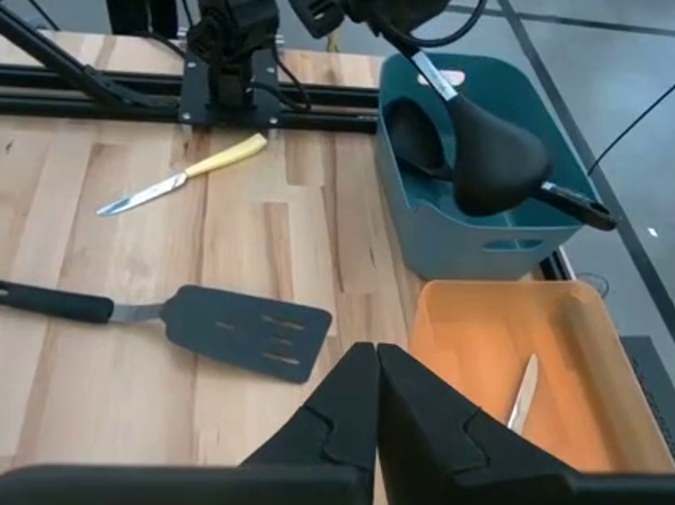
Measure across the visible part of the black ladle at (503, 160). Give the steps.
Real span: about 8.6 cm
Edge pixels: (474, 214), (521, 130)
Span in the image = sqrt((521 - 474)^2 + (214 - 130)^2) = 96 px
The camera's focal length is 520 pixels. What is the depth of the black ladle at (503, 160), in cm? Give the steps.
Depth = focal length * real span / span in the image = 520 * 8.6 / 96 = 46.6 cm
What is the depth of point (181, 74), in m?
0.70
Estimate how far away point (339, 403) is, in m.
0.07
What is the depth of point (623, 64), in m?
2.64
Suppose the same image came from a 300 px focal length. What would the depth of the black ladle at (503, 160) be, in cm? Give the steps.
Depth = focal length * real span / span in the image = 300 * 8.6 / 96 = 26.9 cm
